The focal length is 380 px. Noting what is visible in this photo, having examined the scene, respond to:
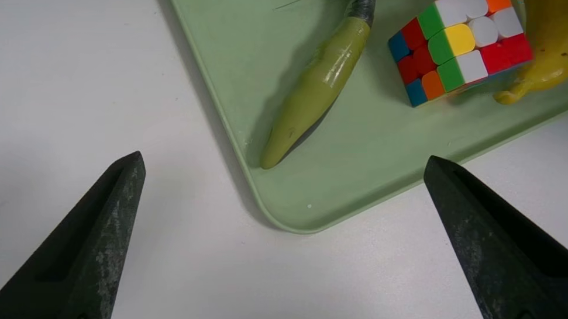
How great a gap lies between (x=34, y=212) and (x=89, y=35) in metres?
0.119

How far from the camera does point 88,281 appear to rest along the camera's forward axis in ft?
0.246

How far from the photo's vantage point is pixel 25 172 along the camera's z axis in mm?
219

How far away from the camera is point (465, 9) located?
245 mm

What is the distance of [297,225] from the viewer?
25.6cm

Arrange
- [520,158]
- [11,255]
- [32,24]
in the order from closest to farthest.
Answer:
[11,255]
[32,24]
[520,158]

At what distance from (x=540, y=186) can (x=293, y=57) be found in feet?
0.729

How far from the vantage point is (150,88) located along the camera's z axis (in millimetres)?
247

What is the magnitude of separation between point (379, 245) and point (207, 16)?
200mm

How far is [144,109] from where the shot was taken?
24.3cm

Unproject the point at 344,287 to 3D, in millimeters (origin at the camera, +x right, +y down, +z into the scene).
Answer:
(42, 89, 261)

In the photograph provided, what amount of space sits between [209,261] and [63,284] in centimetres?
17.6

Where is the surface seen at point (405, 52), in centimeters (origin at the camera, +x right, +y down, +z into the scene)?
(8.6, -7.6, 27.8)

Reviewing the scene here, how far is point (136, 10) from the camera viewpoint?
252 mm

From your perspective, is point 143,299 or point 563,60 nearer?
point 143,299

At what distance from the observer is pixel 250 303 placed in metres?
0.242

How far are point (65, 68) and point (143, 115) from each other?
2.24 inches

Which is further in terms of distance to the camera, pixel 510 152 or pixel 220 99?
pixel 510 152

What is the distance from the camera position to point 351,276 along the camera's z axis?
26.3cm

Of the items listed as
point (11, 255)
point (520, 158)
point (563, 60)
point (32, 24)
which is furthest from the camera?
point (520, 158)

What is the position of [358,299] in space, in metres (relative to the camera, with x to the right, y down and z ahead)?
(0.051, 0.098, 0.262)

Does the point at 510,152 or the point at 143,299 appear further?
the point at 510,152
